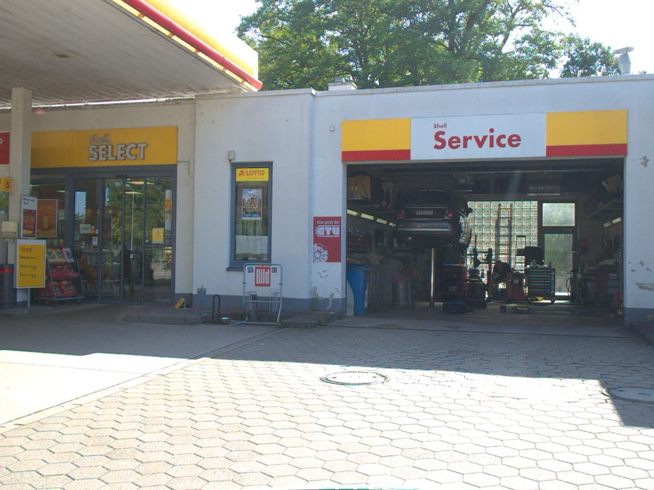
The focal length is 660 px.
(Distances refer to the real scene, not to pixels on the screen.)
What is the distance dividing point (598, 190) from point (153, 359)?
13.3m

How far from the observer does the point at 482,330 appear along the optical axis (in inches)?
452

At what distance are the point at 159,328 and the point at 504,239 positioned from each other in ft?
42.8

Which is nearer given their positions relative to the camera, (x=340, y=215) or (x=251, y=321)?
(x=251, y=321)

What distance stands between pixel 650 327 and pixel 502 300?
27.2ft

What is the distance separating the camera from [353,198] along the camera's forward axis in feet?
46.8

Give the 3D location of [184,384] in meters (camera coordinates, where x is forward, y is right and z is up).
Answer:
(7.17, -1.53, -1.44)

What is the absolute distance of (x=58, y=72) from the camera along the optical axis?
13.0 m

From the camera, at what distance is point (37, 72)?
1313 centimetres

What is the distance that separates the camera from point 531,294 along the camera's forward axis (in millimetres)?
19202

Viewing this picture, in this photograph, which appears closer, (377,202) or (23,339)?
(23,339)

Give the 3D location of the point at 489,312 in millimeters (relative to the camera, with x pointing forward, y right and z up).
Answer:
(15313, 3787, -1511)

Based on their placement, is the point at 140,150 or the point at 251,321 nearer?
the point at 251,321

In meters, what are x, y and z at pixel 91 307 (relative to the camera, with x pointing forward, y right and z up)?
(14.72, -5.21, -1.33)

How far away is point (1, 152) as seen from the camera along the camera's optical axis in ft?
47.3

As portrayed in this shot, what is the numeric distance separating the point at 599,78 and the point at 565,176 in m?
8.42

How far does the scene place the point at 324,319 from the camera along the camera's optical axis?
40.5 ft

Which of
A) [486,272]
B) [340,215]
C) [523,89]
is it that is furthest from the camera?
[486,272]

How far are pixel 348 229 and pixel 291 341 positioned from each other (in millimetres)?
4492

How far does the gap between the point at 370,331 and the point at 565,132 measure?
524cm

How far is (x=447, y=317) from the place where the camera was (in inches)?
544

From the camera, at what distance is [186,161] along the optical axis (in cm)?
1465

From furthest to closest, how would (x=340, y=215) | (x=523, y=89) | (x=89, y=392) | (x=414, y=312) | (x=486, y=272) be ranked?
(x=486, y=272)
(x=414, y=312)
(x=340, y=215)
(x=523, y=89)
(x=89, y=392)
